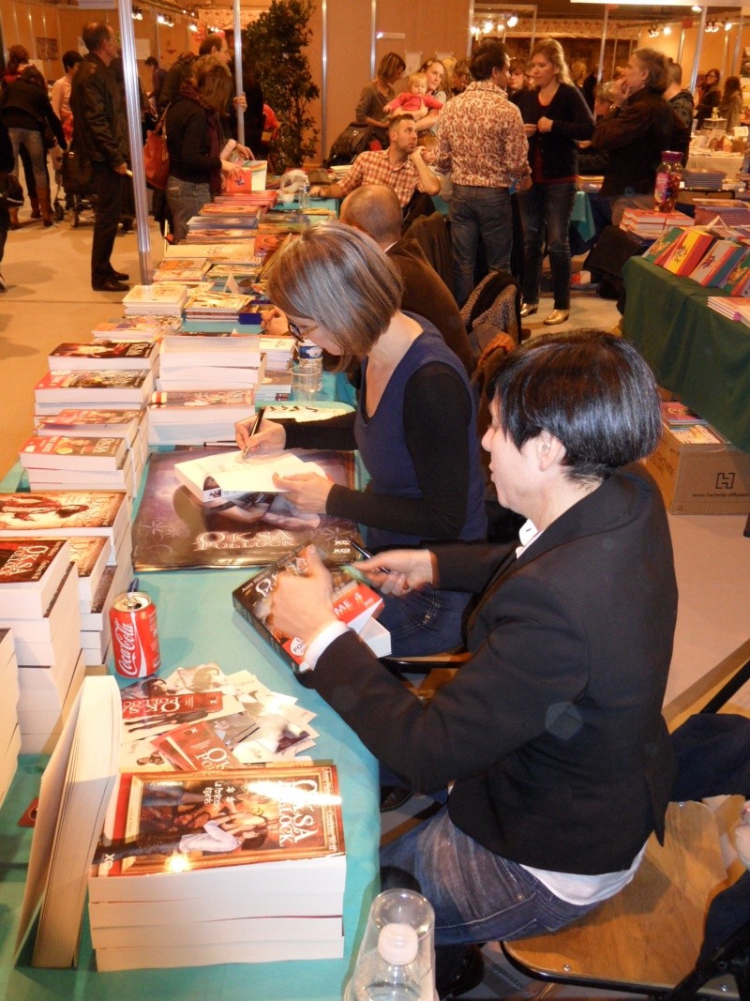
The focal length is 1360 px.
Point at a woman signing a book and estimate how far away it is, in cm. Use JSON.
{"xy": [383, 421], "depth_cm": 273.4}
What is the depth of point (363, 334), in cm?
266.0
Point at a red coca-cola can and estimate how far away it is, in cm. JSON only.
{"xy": [134, 635], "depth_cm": 219.3}
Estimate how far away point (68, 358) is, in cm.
296.0
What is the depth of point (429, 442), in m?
2.65
